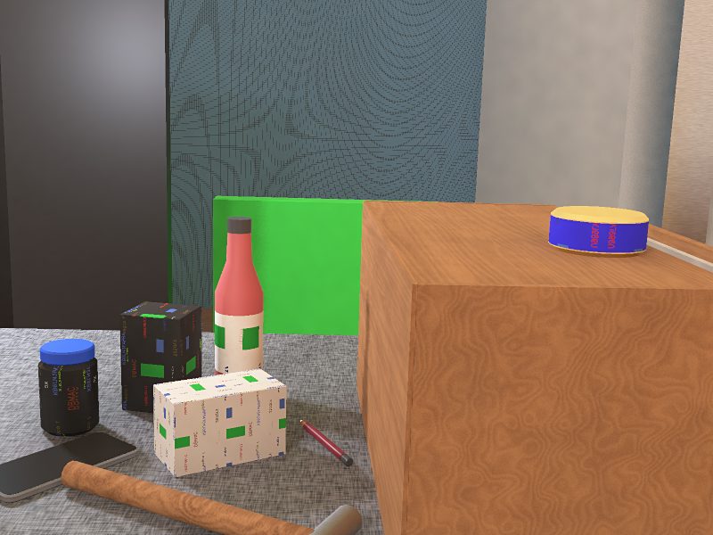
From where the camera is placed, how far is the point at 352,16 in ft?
13.472

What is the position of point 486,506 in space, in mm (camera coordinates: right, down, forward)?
(97, 178, 629)

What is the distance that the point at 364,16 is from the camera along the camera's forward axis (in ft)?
13.585

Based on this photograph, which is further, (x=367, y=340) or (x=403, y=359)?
(x=367, y=340)

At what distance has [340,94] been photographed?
4147 millimetres

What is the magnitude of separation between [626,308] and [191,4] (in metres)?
3.408

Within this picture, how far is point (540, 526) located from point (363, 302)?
1.492 ft

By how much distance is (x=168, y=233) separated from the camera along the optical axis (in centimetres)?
213.6

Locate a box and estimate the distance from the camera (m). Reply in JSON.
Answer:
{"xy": [158, 349], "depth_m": 1.000}

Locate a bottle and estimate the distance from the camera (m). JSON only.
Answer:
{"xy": [238, 305], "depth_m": 1.026}

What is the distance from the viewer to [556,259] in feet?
2.321

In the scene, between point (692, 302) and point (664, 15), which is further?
point (664, 15)

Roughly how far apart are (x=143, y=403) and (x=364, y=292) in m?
0.298

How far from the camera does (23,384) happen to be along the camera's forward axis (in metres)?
1.102

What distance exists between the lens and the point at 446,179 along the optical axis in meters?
4.599

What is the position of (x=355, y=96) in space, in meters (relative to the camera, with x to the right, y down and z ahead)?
(-0.007, -0.849, 4.196)

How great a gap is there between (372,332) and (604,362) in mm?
331

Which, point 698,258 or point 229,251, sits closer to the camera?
point 698,258

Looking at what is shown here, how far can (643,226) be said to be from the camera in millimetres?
729
